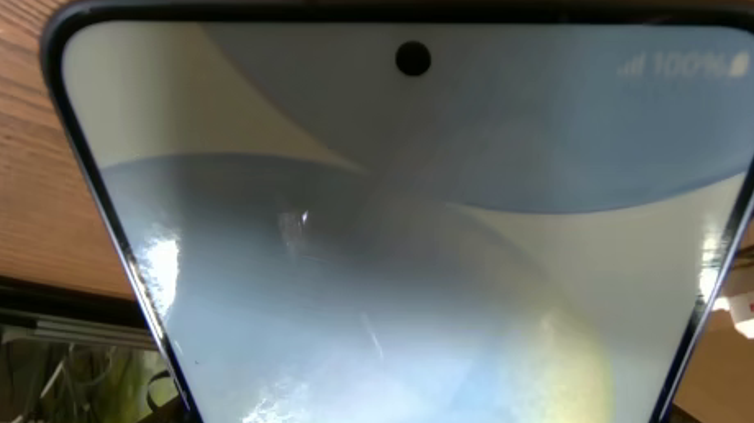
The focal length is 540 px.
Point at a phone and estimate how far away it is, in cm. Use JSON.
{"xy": [426, 182], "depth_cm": 6.1}
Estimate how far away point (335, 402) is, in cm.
8.2
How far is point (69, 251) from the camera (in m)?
0.290
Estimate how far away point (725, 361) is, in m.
0.824
